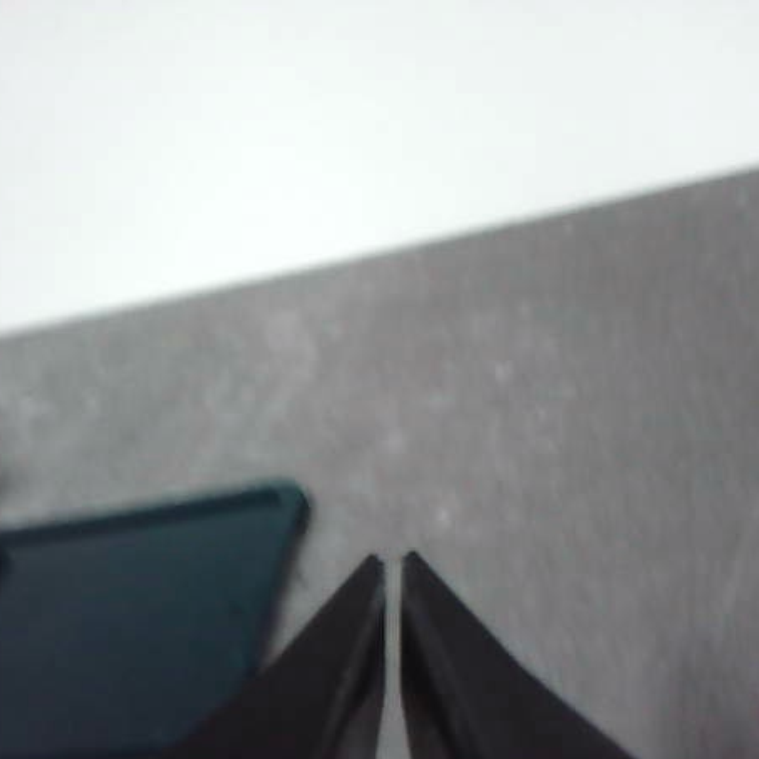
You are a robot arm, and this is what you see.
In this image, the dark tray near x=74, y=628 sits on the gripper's left.
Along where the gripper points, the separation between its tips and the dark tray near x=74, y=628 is 0.200 m.
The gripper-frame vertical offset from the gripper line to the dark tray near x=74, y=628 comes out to 0.166 m down.
